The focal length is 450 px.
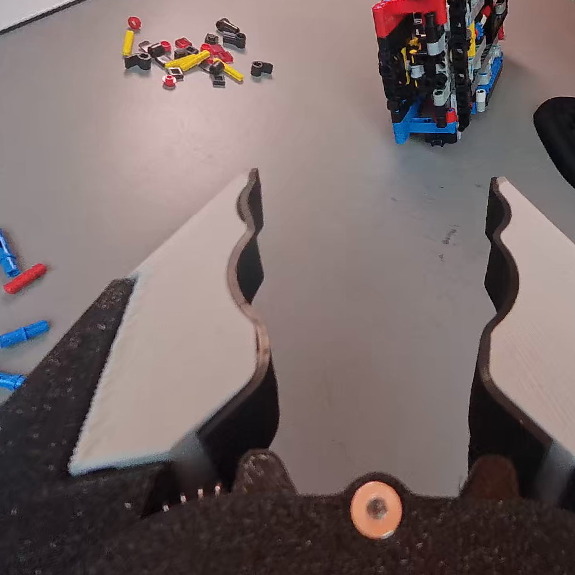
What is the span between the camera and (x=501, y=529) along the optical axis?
5.0 cm

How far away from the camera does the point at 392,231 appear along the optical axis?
0.263m

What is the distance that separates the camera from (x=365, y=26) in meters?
0.371

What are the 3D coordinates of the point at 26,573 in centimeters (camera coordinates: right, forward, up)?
(-2.7, 6.2, -3.0)

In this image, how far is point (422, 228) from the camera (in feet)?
0.879

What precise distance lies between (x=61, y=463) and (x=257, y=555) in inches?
1.26

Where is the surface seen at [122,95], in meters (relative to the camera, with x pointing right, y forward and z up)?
(-0.092, 0.275, 0.116)

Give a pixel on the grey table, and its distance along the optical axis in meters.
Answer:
[307, 208], 0.260 meters

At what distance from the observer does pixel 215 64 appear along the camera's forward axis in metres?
0.296

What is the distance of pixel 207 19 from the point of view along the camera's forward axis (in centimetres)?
32.8

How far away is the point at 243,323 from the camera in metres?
0.086

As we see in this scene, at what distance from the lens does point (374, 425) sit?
20.8 cm
